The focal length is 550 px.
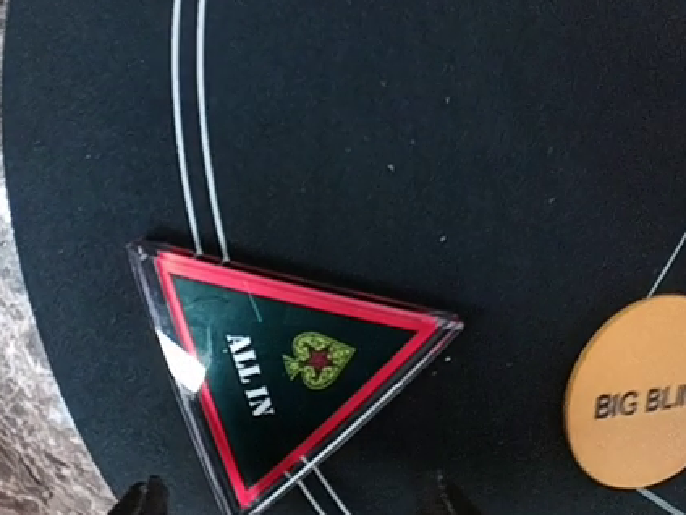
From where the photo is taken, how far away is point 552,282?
0.380 feet

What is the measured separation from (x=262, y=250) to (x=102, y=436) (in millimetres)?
61

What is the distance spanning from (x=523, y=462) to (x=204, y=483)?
0.076 meters

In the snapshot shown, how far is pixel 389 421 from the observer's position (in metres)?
0.120

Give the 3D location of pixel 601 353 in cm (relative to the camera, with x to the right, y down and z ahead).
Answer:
(5.9, 2.2, 11.6)

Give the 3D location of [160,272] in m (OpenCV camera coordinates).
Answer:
(-0.038, 0.003, 0.112)

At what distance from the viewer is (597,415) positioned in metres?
0.117

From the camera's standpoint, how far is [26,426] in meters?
0.123

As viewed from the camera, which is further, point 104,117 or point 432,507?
point 104,117

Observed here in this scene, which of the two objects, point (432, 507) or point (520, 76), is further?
point (520, 76)

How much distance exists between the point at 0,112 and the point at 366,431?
113 mm

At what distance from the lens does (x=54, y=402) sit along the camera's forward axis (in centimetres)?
12.2

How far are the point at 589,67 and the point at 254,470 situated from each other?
0.116 metres

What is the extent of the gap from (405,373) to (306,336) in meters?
0.022

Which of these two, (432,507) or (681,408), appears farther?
(681,408)

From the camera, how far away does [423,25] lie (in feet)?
0.356

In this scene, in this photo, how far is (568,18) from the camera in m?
0.108

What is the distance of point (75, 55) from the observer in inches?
4.28

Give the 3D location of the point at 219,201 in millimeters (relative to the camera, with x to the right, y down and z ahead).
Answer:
(-26, -12, 113)

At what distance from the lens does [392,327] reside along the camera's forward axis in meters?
0.113

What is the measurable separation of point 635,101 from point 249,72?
86mm
